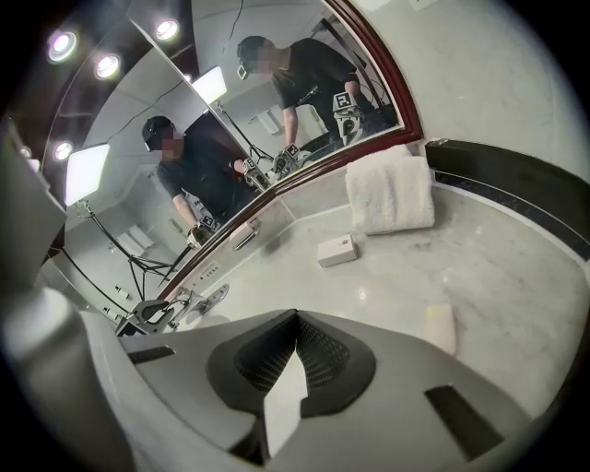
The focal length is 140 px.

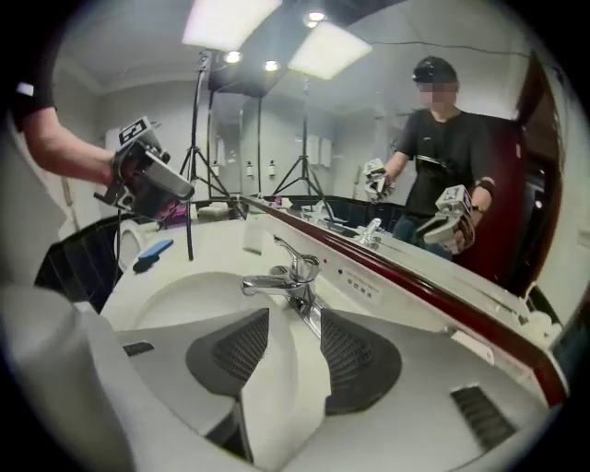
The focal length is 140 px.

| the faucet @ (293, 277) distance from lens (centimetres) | 26.0 |
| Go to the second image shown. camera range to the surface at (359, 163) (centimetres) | 156.0 |
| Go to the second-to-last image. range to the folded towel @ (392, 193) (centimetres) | 18.1 |
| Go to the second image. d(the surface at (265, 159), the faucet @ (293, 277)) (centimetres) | 146.0 |
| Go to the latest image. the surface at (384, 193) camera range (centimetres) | 49.6 |
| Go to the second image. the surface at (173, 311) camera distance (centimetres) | 25.8 |
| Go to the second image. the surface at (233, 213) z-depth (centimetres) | 106.0 |
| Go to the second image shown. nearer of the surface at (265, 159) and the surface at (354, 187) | surface at (265, 159) |
